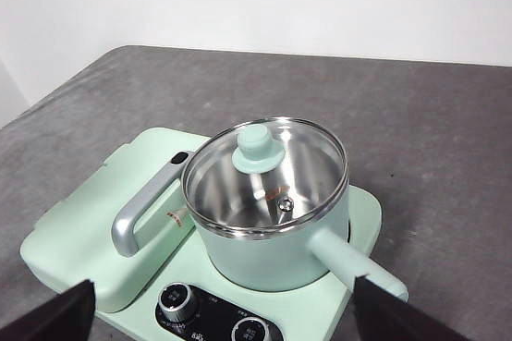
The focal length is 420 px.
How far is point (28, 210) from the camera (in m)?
0.67
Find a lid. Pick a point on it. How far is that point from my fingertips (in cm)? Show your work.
Where the fingertips would meet: at (226, 292), depth: about 12.3 cm
Lid: at (268, 175), depth: about 37.8 cm
Ahead = object depth - fingertip depth = 37.8 - 12.3 = 25.5 cm
Right of the fingertips: about 4.0 cm
Down from the fingertips: about -4.5 cm
Straight-line distance = sqrt(ahead^2 + right^2 + down^2) = sqrt(25.5^2 + 4.0^2 + (-4.5)^2) = 26.2 cm
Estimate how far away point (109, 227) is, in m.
0.46
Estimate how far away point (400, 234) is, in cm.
47.5
